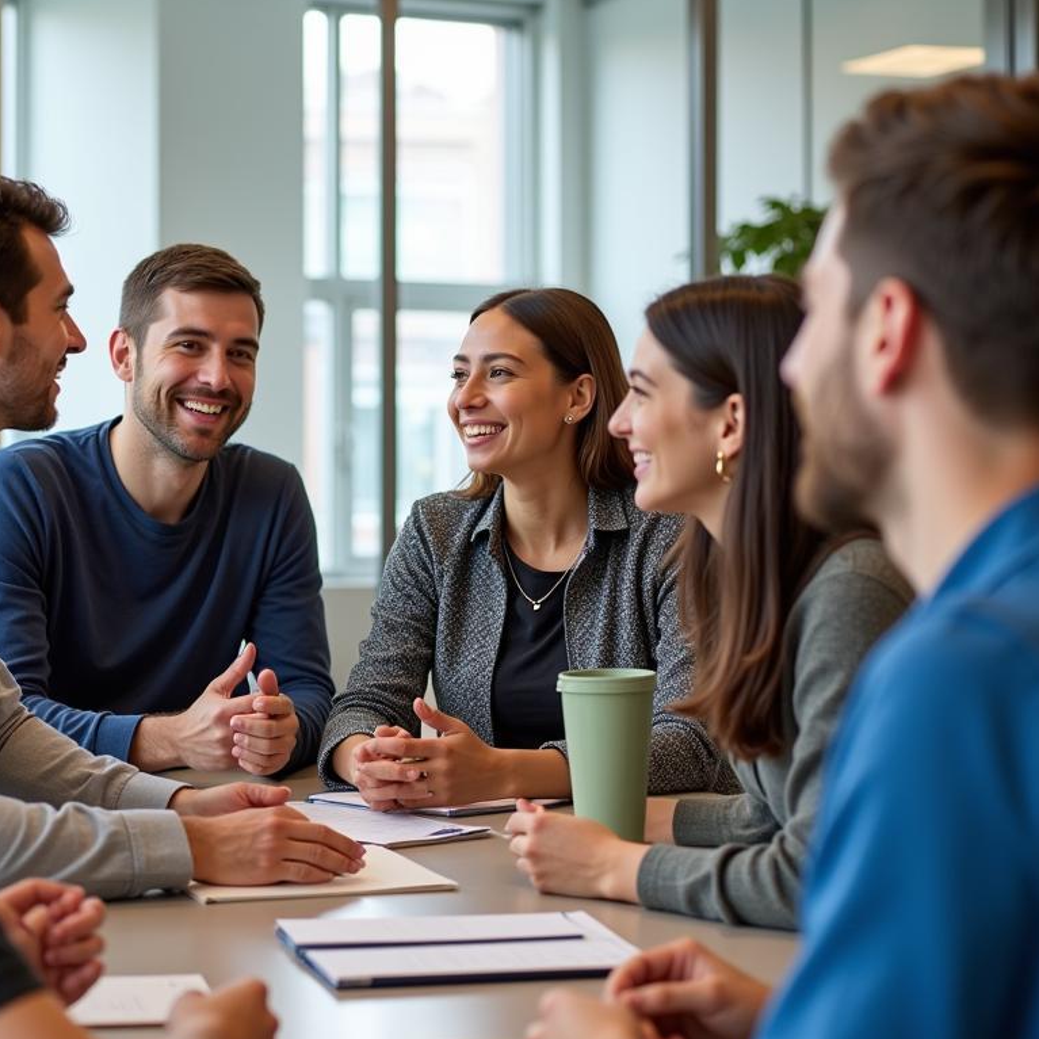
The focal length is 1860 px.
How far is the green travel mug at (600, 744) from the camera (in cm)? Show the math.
Edges: (635, 669), (622, 839)
Actual size ≈ 17.4 cm
Apparent size = √((635 - 622)² + (839 - 669)²) = 170 px
Depth = focal length · actual size / apparent size = 1860 · 17.4 / 170 = 190.4 cm
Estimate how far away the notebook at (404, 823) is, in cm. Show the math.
Edges: (294, 804), (487, 836)
Actual size ≈ 22.2 cm
Apparent size = √((487 - 294)² + (836 - 804)²) = 196 px
Depth = focal length · actual size / apparent size = 1860 · 22.2 / 196 = 210.7 cm
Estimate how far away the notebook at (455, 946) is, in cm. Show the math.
Edges: (293, 955), (633, 946)
Actual size ≈ 28.6 cm
Apparent size = √((633 - 293)² + (955 - 946)²) = 340 px
Depth = focal length · actual size / apparent size = 1860 · 28.6 / 340 = 156.5 cm
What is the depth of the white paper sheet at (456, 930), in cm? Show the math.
Edges: (277, 936), (594, 920)
Actual size ≈ 27.8 cm
Apparent size = √((594 - 277)² + (936 - 920)²) = 317 px
Depth = focal length · actual size / apparent size = 1860 · 27.8 / 317 = 163.1 cm
